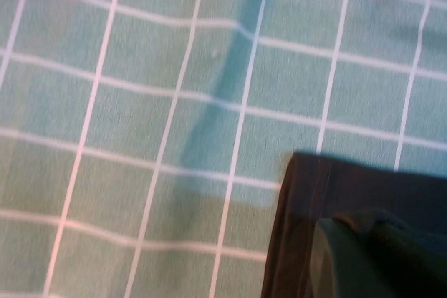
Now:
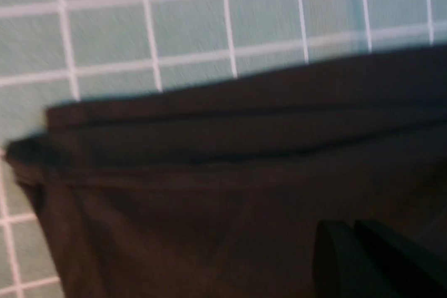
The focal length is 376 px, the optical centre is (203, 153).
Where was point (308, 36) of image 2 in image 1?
out of view
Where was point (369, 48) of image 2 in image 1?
out of view
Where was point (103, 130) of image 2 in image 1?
[336, 190]
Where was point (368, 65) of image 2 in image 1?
out of view
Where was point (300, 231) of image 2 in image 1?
out of view
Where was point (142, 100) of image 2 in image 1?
[382, 173]
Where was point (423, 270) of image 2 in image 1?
on the gripper
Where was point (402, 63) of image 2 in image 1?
out of view
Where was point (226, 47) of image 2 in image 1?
out of view
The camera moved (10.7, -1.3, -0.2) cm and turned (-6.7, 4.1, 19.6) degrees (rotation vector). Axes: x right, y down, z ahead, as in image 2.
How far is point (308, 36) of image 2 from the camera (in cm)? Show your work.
In image 1: out of view, so can't triangulate
Depth by eye: about 22.4 cm
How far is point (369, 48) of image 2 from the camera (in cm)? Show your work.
In image 1: out of view, so can't triangulate
Depth by eye: about 23.0 cm
